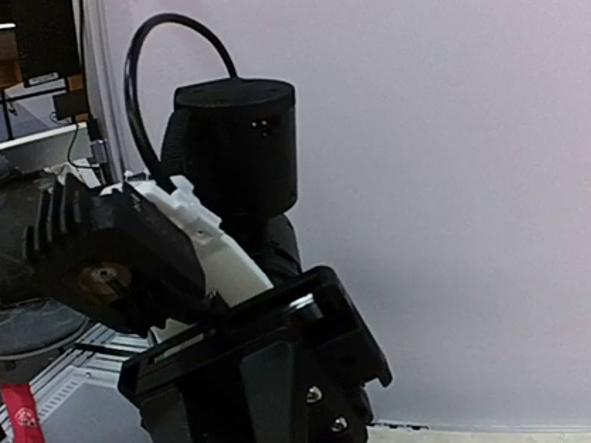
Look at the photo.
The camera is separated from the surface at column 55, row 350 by 1.639m.
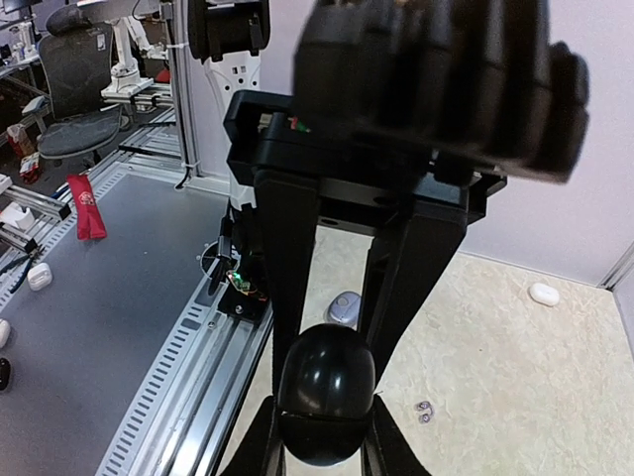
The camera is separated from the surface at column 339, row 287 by 0.534m.
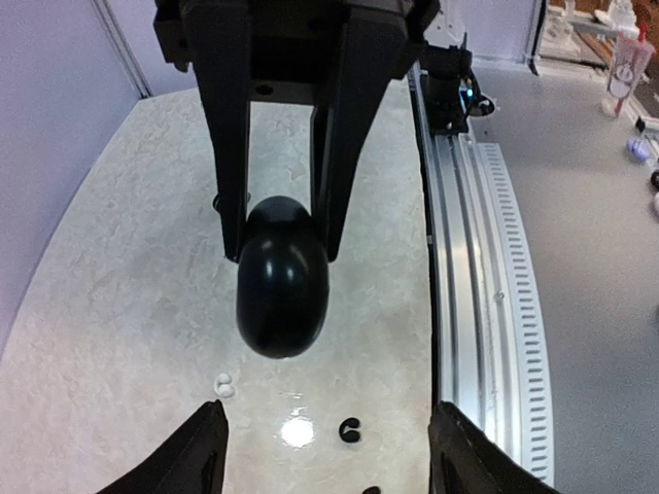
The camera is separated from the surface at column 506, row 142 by 0.528m.
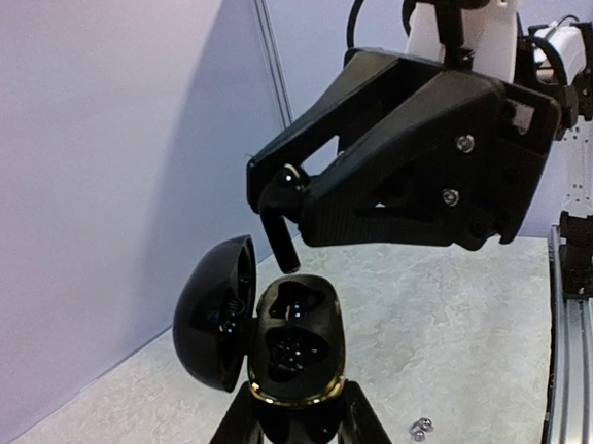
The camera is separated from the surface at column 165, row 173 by 0.725m.
